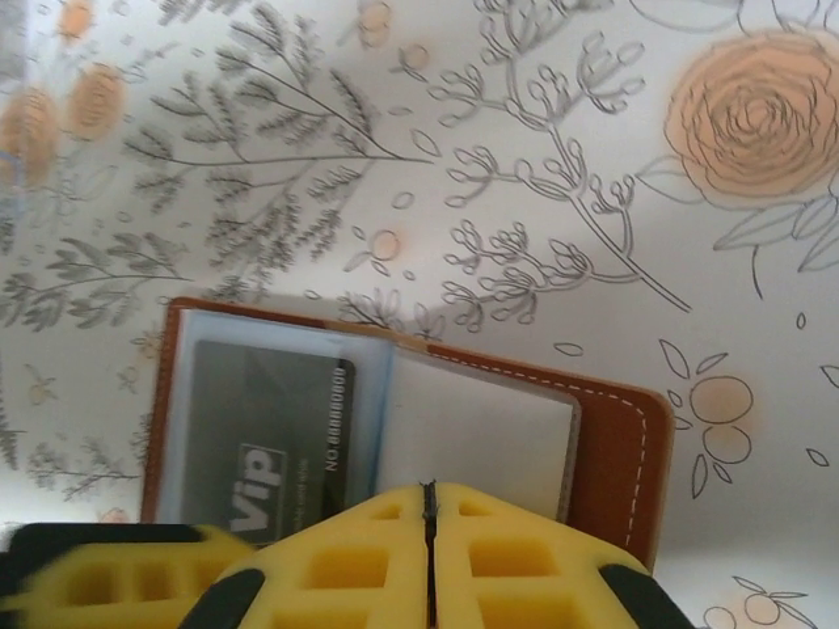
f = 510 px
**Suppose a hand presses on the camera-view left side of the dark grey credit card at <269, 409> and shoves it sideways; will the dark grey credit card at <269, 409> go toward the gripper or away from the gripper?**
toward the gripper

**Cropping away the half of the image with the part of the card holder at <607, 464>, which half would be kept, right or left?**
left

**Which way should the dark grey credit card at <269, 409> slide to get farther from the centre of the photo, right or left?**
left

